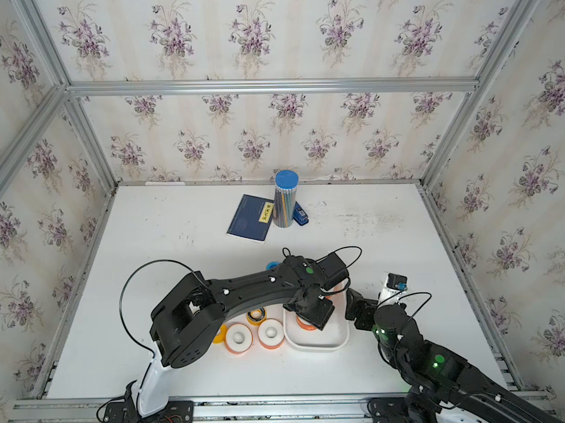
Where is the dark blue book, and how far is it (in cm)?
(251, 220), 111.2 cm
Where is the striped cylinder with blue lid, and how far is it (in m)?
(285, 200), 1.003 m
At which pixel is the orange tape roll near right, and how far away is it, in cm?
(271, 330), 87.4 cm
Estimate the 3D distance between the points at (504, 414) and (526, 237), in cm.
53.8
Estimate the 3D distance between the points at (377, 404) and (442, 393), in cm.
23.6
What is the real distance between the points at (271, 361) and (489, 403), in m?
0.463
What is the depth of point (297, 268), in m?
0.630
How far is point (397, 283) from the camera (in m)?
0.694
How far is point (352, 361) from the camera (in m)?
0.847
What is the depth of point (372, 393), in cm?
80.5
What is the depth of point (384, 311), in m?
0.630
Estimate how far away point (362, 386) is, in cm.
80.4
